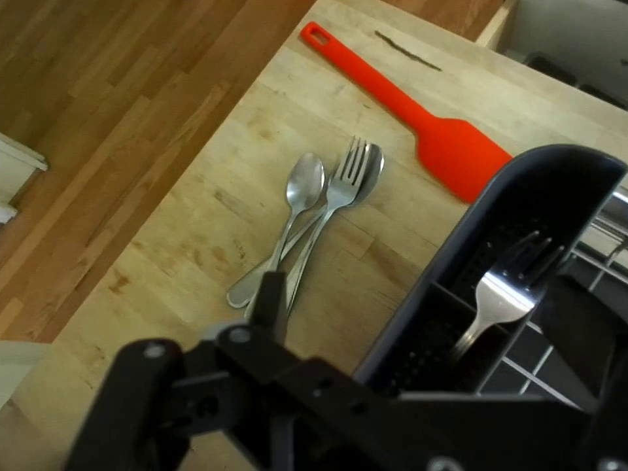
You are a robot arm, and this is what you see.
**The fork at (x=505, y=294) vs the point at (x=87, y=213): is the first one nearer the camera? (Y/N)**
Y

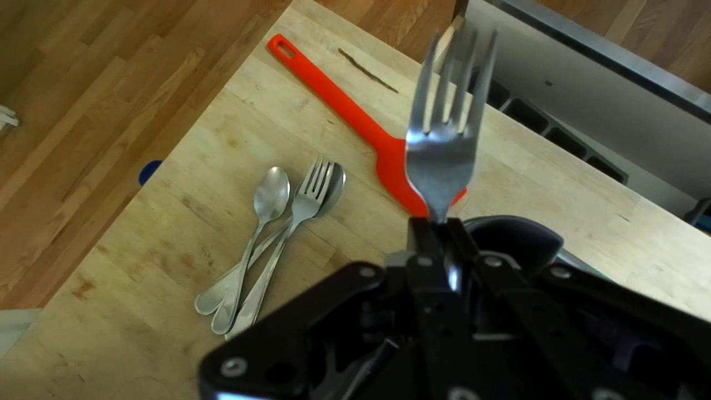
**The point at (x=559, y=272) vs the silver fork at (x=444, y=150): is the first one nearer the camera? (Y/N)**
Y

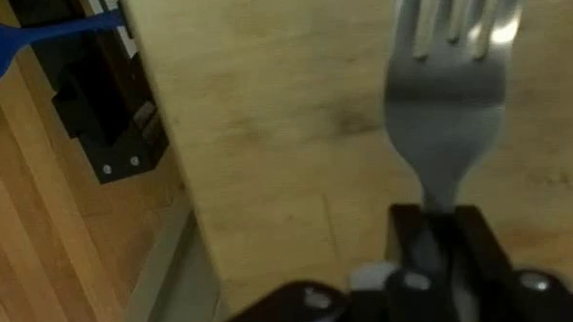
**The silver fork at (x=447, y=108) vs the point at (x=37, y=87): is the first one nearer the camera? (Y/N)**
Y

